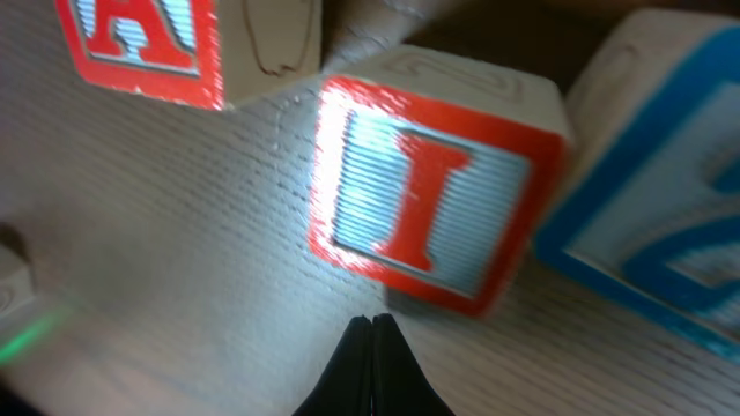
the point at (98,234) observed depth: 139 millimeters
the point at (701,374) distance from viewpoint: 80 millimeters
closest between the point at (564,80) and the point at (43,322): the point at (564,80)
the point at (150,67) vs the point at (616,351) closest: the point at (150,67)
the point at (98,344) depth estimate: 188 millimeters
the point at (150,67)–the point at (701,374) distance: 121 millimeters
